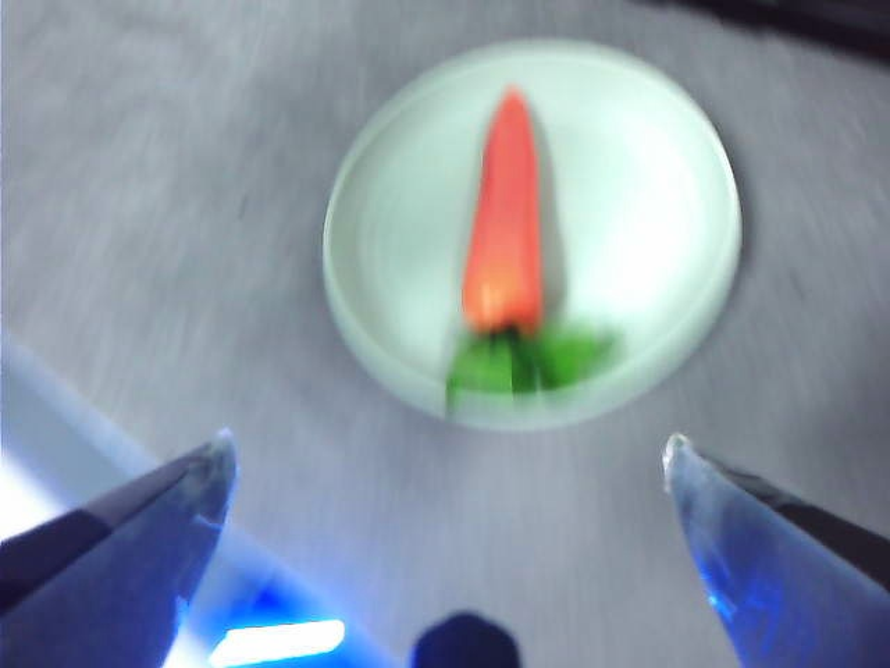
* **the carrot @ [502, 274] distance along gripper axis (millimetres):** 156
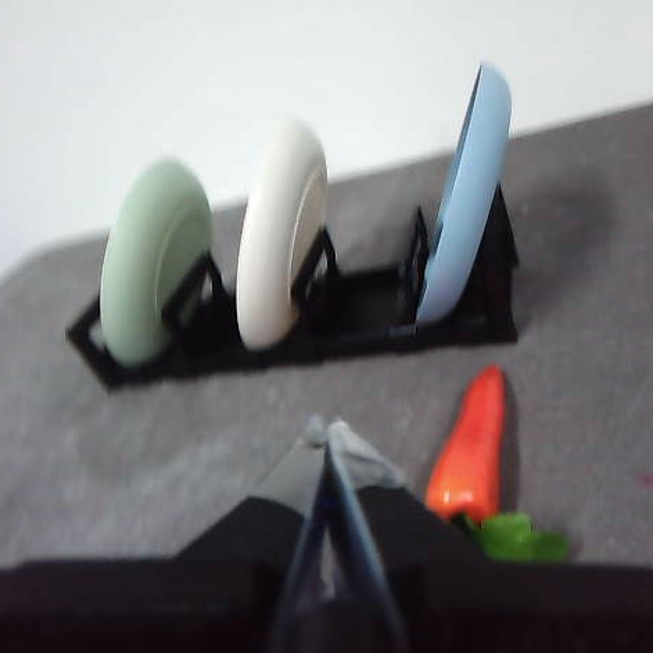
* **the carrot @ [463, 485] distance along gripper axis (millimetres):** 171
